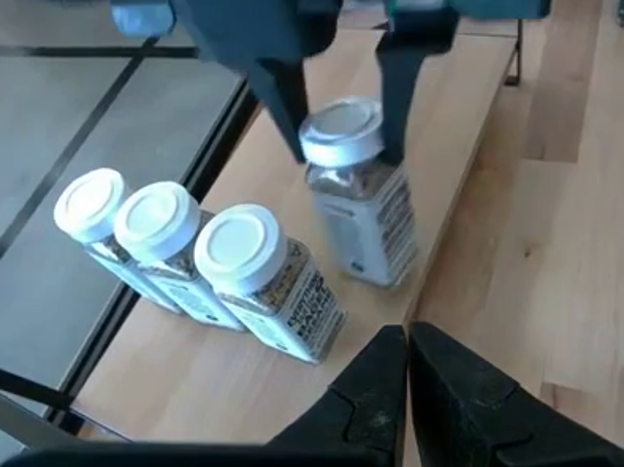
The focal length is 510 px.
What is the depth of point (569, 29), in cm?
48.1
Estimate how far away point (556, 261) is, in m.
0.363
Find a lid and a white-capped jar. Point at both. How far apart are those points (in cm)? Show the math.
Lid: pixel (243, 239), depth ≈ 24.5 cm
White-capped jar: pixel (257, 266), depth ≈ 23.6 cm
Offset across the image ≈ 1.5 cm
Depth offset = 24.5 − 23.6 = 0.9 cm
Total distance = √(offset across the image² + depth offset²) = √(1.5² + 0.9²) = 1.7 cm
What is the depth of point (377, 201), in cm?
25.9
